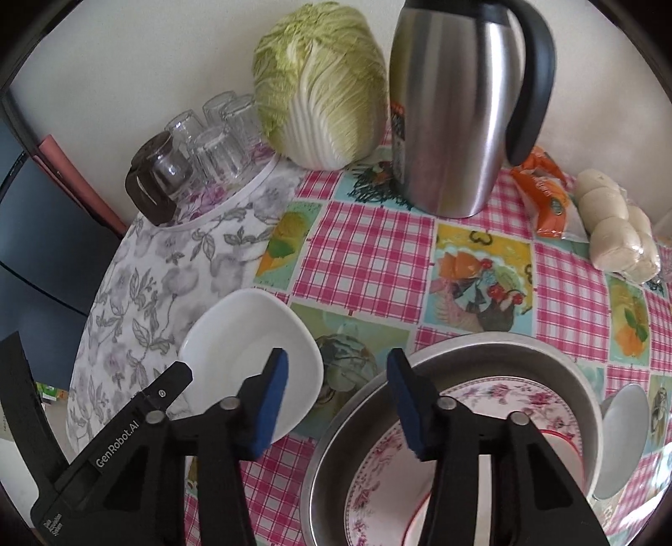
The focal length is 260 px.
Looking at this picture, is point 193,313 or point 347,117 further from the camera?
point 193,313

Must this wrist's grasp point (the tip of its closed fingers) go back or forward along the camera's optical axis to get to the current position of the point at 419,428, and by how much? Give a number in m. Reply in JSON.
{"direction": "back", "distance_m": 0.060}

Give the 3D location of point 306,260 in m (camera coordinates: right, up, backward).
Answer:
(-0.028, 0.028, -0.258)

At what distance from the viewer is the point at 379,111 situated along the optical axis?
227mm

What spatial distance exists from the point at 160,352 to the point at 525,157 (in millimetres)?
394

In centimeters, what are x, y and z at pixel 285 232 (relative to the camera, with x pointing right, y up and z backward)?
(-5.5, 6.2, -27.7)

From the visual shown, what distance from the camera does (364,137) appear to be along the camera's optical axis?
0.813 ft

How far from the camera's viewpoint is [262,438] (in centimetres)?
7.2

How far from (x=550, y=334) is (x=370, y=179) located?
0.271 meters

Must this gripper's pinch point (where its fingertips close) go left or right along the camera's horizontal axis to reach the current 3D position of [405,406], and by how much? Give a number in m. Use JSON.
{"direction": "right", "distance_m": 0.025}

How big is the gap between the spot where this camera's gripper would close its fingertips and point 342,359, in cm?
8.9

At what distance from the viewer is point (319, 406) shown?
0.201 meters

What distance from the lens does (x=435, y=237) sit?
24.9 centimetres

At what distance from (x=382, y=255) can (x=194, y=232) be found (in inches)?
10.07

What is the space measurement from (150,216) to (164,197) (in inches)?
1.40

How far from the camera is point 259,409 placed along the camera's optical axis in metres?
0.079

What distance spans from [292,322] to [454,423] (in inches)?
4.95

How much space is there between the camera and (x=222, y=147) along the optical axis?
264 mm

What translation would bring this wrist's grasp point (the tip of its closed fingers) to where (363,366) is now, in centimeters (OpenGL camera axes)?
(2.3, -2.9, -8.0)

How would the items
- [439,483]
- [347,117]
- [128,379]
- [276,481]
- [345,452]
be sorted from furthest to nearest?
[128,379] > [347,117] > [276,481] > [345,452] > [439,483]

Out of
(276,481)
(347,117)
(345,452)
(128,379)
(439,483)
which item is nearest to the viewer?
(439,483)

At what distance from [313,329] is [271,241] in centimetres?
11.3

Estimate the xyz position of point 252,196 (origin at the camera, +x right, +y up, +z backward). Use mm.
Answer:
(-112, 125, -320)

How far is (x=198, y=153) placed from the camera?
257 millimetres

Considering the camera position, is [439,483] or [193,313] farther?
[193,313]

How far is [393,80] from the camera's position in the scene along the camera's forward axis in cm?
16.5

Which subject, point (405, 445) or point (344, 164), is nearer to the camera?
point (405, 445)
